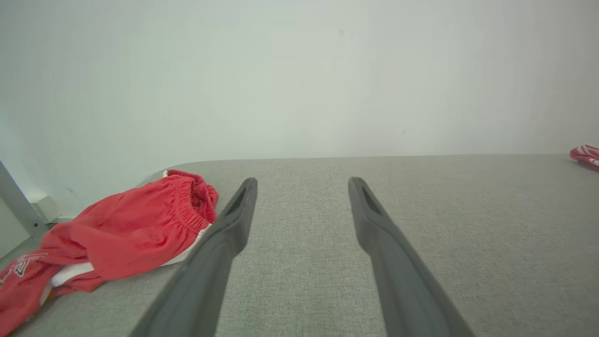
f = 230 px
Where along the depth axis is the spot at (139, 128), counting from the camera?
about 61.5 centimeters
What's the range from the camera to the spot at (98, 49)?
about 52.7 centimeters
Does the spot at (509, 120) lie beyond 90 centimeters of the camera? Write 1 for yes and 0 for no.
0
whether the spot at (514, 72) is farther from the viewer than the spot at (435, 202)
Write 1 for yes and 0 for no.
1
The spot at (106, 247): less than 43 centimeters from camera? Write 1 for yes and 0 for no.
1
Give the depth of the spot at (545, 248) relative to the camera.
about 23.9 centimeters
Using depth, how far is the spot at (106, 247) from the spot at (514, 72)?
about 85.8 centimeters
